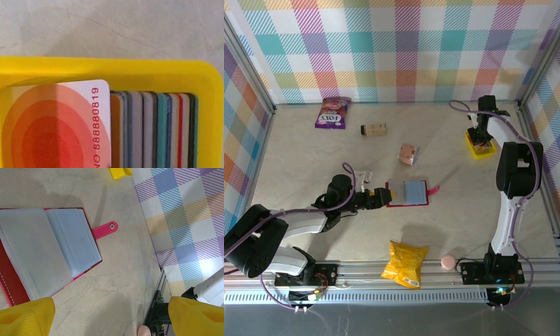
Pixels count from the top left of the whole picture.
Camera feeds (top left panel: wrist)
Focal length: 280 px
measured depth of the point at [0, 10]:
4.9 inches
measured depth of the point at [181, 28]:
5.8 inches
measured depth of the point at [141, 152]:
3.9 inches
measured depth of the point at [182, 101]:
4.2 inches
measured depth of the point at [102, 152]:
3.4 inches
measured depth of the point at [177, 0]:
5.8 inches
